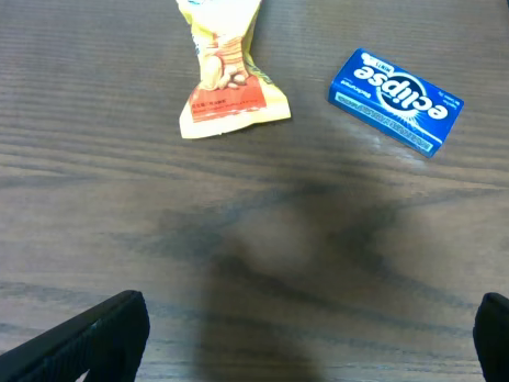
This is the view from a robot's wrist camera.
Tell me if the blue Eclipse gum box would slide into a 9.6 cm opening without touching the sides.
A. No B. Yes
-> B. Yes
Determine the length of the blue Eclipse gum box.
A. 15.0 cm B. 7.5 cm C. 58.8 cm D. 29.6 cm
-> B. 7.5 cm
